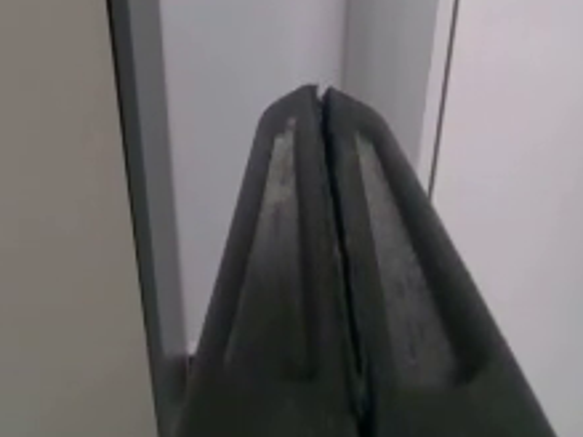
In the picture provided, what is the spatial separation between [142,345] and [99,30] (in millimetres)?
269

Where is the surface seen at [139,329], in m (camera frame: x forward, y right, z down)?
(0.666, -0.116, 0.083)

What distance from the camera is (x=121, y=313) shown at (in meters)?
0.652

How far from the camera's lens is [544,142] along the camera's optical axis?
59.8cm

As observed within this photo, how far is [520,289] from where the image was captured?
2.246 feet

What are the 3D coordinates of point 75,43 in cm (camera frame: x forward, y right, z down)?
(51.1, -12.9, -10.5)

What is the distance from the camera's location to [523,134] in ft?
1.941

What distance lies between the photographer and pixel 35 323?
0.649m

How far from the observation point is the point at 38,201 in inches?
22.79

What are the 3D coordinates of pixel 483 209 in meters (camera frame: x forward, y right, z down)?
(0.629, 0.136, -0.008)

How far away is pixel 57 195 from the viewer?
578 mm

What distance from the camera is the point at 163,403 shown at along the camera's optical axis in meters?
0.716

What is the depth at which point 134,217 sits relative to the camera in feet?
1.972
